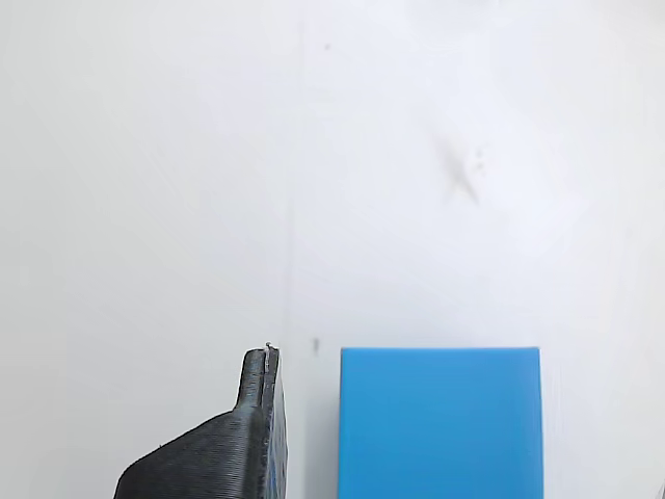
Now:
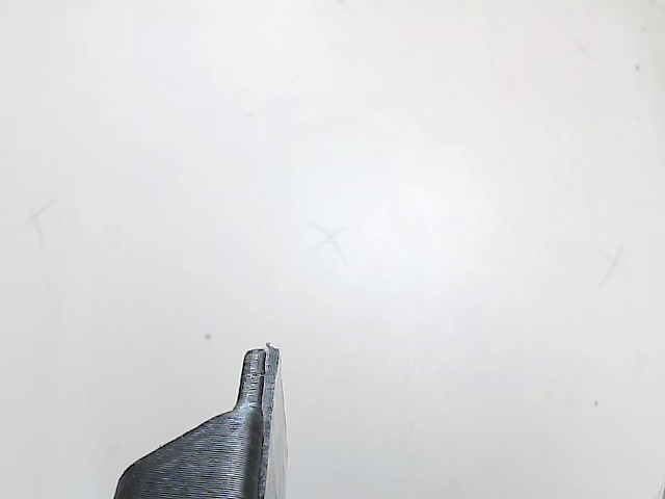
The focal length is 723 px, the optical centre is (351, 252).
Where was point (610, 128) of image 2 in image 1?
out of view
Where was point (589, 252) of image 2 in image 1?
out of view
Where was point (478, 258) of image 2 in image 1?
out of view
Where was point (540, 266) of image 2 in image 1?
out of view
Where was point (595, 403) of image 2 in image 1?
out of view
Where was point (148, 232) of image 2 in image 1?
out of view
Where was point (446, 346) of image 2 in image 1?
out of view
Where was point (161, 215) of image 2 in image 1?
out of view
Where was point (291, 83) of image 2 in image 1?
out of view
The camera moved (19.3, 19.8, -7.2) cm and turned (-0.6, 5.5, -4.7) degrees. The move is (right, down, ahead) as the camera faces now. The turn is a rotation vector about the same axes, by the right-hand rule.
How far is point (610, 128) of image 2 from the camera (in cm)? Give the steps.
Match in image 1: out of view, so can't triangulate
Depth by eye ≈ 27.4 cm
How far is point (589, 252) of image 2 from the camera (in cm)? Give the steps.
Match in image 1: out of view, so can't triangulate
Depth by eye ≈ 25.0 cm
